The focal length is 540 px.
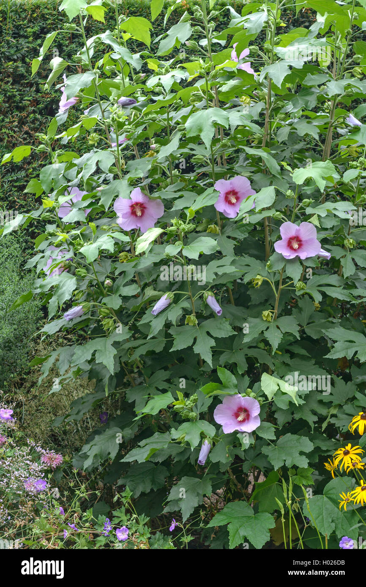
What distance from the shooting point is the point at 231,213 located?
7.20ft

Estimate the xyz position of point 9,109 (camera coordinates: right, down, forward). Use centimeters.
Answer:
(-152, -161, 469)

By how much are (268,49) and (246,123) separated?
29 centimetres

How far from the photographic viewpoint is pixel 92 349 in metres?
2.10

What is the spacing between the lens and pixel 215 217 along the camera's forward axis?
2369 millimetres

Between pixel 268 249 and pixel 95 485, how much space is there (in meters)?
1.68

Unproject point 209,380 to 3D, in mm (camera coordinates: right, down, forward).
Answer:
(111, 364, 2248)

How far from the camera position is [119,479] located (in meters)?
2.38

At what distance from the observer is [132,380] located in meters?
2.53

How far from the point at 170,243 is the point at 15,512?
5.67 feet

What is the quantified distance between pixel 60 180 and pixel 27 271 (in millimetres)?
2267

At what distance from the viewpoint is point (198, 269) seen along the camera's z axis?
2133mm

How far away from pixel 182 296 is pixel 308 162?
811 mm

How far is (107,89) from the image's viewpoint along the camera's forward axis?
7.81ft

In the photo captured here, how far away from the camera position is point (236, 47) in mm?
1975

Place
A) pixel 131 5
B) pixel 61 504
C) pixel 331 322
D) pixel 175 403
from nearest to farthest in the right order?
pixel 175 403 → pixel 331 322 → pixel 61 504 → pixel 131 5

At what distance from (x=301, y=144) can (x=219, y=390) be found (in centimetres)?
122

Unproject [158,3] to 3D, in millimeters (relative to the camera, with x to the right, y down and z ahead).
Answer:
(-95, -1120, 2068)

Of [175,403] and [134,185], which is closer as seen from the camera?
[175,403]

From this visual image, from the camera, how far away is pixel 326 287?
7.06 feet

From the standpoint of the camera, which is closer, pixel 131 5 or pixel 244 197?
pixel 244 197

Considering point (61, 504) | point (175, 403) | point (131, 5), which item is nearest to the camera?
point (175, 403)

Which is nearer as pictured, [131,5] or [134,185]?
[134,185]
